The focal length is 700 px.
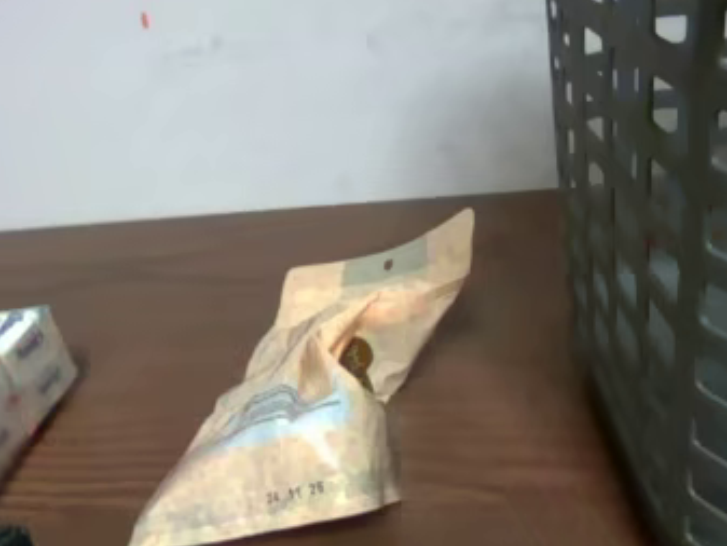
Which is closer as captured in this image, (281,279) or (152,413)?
(152,413)

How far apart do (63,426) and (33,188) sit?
0.326 metres

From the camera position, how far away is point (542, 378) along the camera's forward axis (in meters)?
0.395

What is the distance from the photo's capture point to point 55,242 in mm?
636

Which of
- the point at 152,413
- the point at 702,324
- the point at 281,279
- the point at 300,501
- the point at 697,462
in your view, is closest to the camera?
the point at 702,324

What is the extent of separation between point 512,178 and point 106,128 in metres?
0.357

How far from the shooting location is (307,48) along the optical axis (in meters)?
0.577

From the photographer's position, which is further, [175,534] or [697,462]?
[175,534]

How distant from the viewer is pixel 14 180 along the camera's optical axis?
0.647m

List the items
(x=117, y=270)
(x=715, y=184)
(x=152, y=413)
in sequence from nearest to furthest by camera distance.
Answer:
(x=715, y=184), (x=152, y=413), (x=117, y=270)

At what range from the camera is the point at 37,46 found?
58.6 cm

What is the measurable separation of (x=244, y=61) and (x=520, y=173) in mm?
253

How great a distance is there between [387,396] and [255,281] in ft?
0.599

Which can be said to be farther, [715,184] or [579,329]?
[579,329]

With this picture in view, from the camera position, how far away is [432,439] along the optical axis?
14.13 inches

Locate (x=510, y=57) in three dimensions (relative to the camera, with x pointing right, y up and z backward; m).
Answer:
(0.118, 0.172, -0.573)

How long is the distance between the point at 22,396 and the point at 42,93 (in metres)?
0.327

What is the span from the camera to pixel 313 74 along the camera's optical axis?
588 mm

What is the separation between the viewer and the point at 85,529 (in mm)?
328

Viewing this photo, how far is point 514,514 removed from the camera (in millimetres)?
310

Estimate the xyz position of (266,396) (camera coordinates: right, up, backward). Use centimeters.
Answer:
(-4.6, -5.8, -32.9)

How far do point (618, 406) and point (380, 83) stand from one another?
367mm

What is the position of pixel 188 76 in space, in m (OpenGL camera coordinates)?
(-0.145, 0.162, -0.593)
